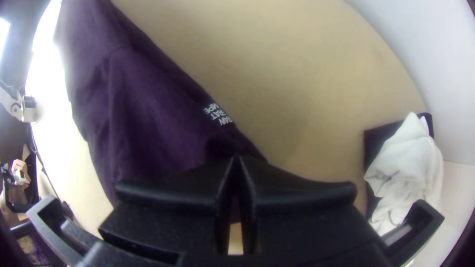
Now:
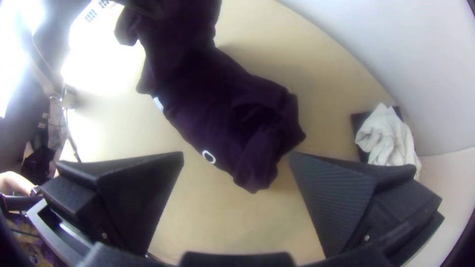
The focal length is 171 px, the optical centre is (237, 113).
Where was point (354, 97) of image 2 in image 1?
[373, 99]
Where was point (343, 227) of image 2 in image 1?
on the gripper
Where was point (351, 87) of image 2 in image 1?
[368, 81]
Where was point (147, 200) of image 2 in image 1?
on the gripper
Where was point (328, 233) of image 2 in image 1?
on the gripper
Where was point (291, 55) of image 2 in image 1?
[263, 23]
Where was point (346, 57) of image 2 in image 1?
[361, 28]
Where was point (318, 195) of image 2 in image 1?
on the gripper
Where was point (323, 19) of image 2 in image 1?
out of view
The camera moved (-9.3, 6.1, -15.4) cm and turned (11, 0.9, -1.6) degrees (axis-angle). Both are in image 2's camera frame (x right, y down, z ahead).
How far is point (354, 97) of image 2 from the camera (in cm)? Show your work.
Match in image 1: (373, 99)
Lens distortion: too large to triangulate
Estimated depth ~ 34.5 cm
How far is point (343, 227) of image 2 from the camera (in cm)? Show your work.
Match in image 1: it moves with the camera, so can't triangulate
Estimated depth ~ 4.9 cm
